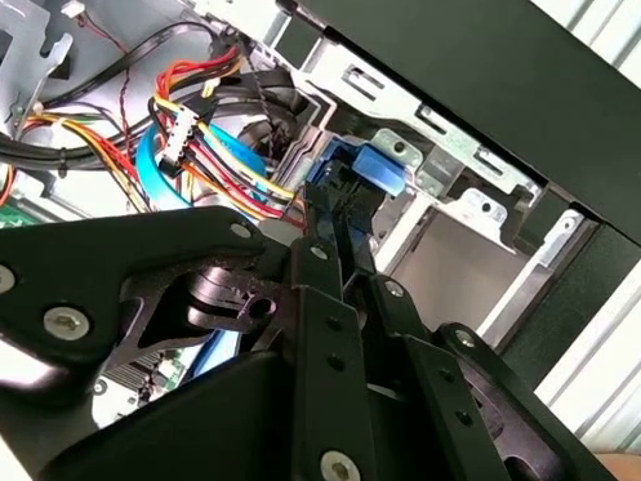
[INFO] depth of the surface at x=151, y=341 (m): 0.11
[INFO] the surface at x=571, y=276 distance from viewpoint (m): 0.16
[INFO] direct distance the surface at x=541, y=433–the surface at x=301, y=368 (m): 0.05
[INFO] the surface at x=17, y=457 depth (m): 0.06
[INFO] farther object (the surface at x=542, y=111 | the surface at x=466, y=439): surface at x=542, y=111
